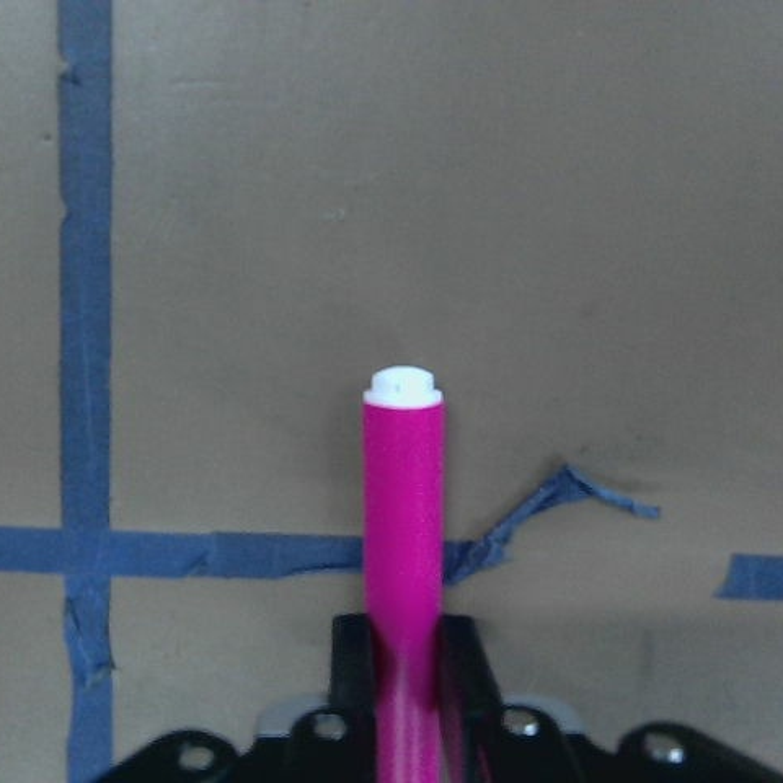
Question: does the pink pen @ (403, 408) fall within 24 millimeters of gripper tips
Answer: No.

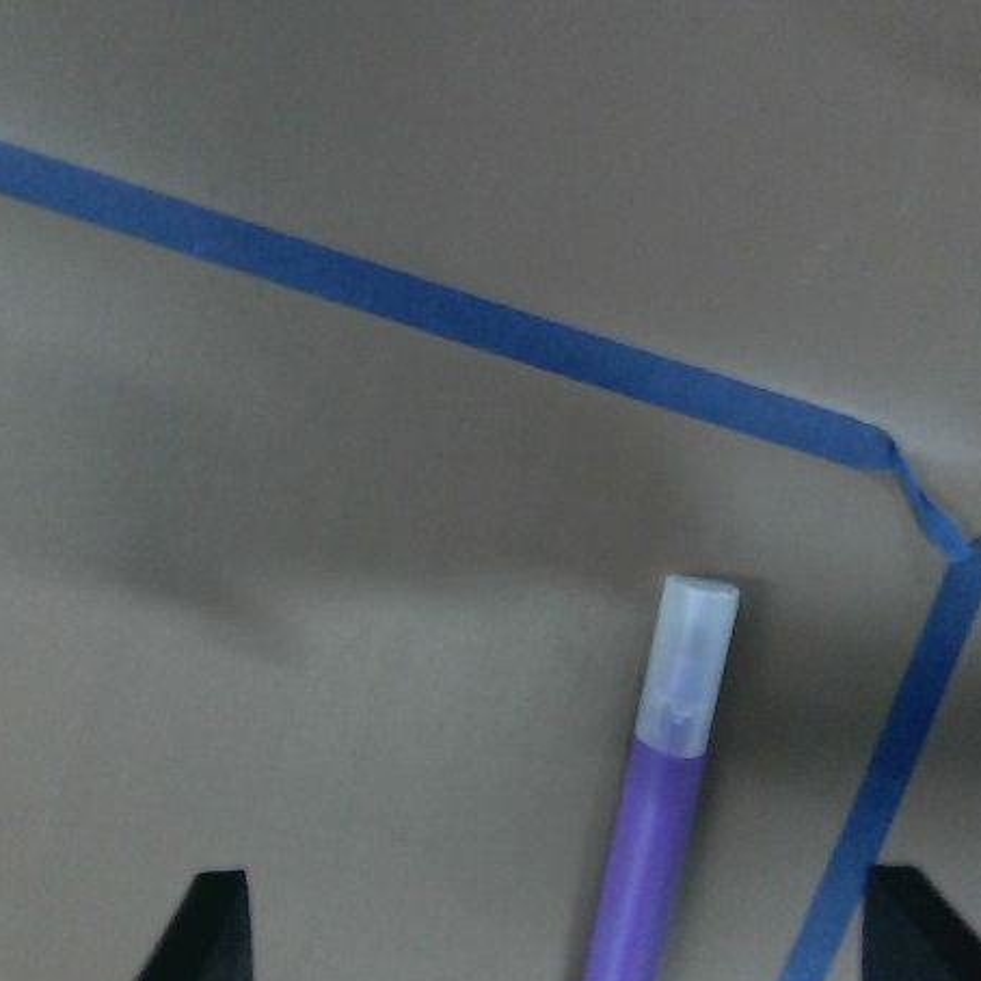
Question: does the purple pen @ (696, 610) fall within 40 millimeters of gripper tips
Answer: No.

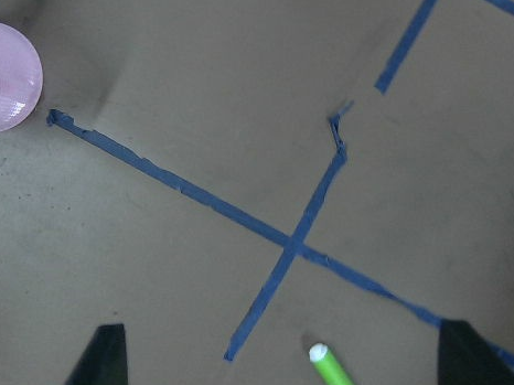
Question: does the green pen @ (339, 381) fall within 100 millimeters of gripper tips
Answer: No.

